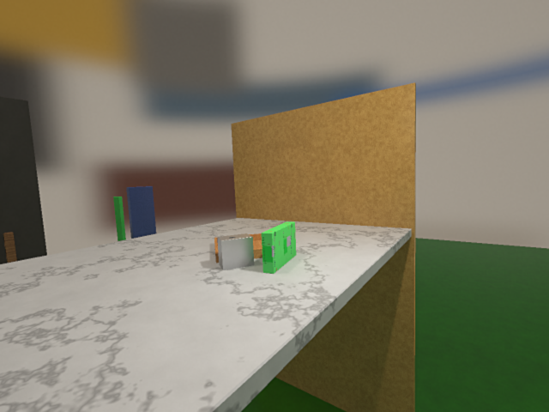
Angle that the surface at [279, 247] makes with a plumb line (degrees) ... 0
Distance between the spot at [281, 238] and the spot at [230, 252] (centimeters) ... 12.2
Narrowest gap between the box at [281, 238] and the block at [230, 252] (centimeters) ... 4.4
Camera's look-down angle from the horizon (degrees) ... 5
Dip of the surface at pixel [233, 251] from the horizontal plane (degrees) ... 90
